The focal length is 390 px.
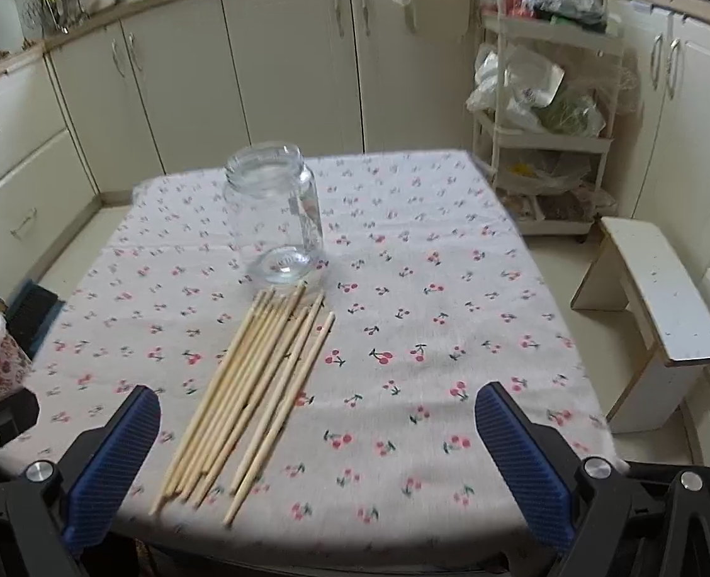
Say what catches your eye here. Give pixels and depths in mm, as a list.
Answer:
- chopsticks [245,402]: 274 mm
- tablecloth [440,314]: 328 mm
- jar [275,213]: 313 mm

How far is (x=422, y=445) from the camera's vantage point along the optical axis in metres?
0.24

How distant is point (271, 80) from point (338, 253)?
89.5 cm

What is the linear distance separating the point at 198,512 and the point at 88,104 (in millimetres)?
1473

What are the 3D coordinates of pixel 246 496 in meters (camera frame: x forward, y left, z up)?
(0.216, 0.067, -0.135)

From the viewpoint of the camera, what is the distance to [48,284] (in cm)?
105.2

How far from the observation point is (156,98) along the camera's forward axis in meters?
1.06

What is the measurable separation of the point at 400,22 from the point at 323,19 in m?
0.21

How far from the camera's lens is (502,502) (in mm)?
203

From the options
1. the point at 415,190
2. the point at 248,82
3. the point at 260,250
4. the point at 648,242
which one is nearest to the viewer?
the point at 260,250

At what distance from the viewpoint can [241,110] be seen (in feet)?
3.62

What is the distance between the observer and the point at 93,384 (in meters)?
0.28

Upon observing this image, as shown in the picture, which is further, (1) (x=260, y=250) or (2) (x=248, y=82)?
(2) (x=248, y=82)

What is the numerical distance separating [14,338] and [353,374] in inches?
37.43

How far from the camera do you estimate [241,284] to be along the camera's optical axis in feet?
1.23

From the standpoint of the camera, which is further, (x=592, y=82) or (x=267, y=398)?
(x=592, y=82)

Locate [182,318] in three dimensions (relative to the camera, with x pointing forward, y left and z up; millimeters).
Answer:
(340, 162, -29)

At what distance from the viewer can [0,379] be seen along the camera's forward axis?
21.57 inches
